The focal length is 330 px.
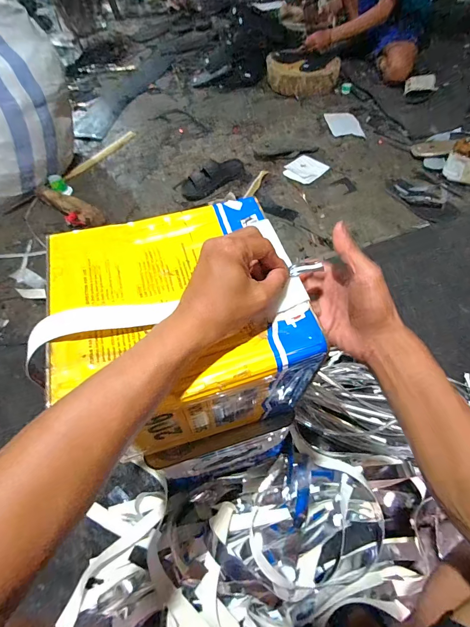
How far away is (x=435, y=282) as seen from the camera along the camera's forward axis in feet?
2.872

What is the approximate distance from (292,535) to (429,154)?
1269 mm

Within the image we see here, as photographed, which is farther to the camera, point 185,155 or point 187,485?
point 185,155

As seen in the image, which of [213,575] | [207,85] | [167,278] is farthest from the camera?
[207,85]

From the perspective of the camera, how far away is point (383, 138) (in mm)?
1287

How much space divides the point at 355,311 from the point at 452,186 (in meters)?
1.083

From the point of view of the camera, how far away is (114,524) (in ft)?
2.072

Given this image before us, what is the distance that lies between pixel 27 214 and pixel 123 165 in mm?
417

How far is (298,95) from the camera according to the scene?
1459 mm

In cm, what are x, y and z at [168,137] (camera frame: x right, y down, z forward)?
(-29.1, -76.9, 141.9)

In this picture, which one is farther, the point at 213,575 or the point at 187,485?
the point at 187,485

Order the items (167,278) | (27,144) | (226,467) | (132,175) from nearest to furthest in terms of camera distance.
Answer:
(167,278) → (226,467) → (27,144) → (132,175)

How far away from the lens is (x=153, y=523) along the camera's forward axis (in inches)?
24.05

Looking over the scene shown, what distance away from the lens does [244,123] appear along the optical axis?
1.443 meters

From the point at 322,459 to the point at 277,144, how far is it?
3.870 ft

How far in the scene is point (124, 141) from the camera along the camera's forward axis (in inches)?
55.21

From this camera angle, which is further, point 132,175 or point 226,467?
point 132,175

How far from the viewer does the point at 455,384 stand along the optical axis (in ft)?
2.375

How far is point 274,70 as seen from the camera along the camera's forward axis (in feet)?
5.054

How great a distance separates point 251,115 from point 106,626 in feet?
5.638

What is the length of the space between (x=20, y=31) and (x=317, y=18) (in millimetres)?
1385

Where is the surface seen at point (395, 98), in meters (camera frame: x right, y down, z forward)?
(0.720, -0.966, 1.461)

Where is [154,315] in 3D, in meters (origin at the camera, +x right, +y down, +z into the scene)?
(-0.085, 0.002, 0.342)
